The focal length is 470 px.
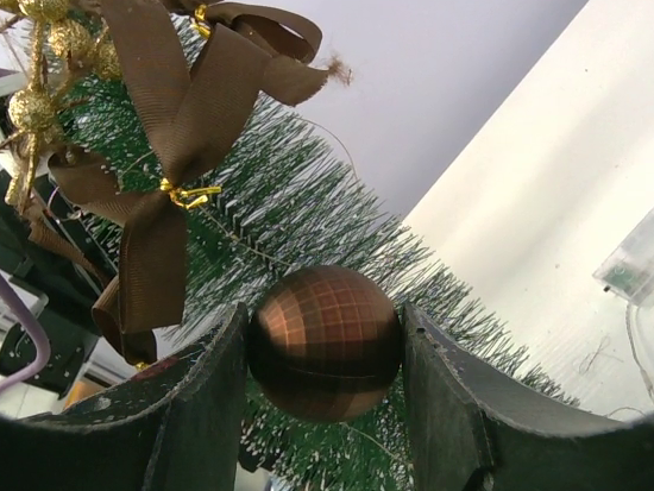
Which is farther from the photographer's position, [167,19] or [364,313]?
[167,19]

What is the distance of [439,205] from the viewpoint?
59.9 cm

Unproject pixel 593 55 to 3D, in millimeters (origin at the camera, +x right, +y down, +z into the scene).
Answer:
(299, -214, 511)

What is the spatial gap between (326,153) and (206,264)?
0.228 feet

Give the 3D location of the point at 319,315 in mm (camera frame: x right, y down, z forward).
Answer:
(-2, 18, 123)

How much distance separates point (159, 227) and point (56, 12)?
0.075 m

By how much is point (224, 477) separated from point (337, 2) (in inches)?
25.12

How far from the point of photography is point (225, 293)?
7.98 inches

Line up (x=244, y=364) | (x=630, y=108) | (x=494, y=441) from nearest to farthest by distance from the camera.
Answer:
(x=494, y=441), (x=244, y=364), (x=630, y=108)

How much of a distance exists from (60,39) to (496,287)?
0.372m

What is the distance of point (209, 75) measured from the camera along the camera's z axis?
5.43 inches

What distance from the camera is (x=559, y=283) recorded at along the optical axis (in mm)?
360

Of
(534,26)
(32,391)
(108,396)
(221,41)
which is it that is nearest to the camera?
(108,396)

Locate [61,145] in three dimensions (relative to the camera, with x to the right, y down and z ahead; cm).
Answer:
(-9.2, -3.4, 16.3)

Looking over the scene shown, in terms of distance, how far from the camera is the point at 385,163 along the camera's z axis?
2.282 feet

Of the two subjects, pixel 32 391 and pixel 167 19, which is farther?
pixel 32 391

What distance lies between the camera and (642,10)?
19.05 inches

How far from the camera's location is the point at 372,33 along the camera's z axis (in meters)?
0.635

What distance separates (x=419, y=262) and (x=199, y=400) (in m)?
0.139

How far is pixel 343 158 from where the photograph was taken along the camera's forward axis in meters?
0.685

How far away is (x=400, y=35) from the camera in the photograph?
639 mm

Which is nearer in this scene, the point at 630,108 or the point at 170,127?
the point at 170,127

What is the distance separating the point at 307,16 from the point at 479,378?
62.4 centimetres
